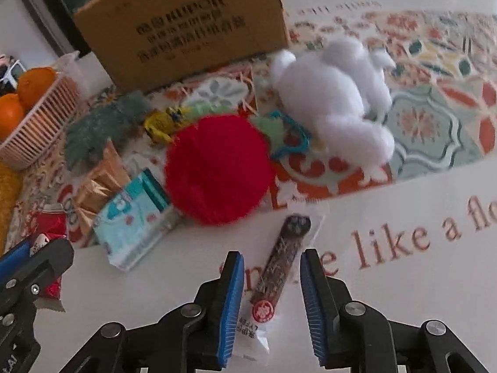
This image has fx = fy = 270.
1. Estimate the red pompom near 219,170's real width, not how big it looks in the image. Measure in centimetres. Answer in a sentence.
For the red pompom near 219,170, the width is 7.2 cm.
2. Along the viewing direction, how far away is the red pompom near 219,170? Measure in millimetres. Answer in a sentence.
In camera coordinates, the red pompom near 219,170 has a depth of 165 mm.
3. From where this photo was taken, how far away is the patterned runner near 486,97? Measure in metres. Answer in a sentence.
The distance from the camera to the patterned runner near 486,97 is 0.207 m.
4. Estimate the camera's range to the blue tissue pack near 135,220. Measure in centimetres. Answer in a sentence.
Relative to the camera, the blue tissue pack near 135,220 sits at a depth of 18.4 cm.
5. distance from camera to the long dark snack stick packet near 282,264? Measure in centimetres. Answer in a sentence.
Measured from the camera, the long dark snack stick packet near 282,264 is 16.8 cm away.
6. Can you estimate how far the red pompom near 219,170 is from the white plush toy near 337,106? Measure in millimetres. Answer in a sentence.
The distance from the white plush toy near 337,106 to the red pompom near 219,170 is 92 mm.
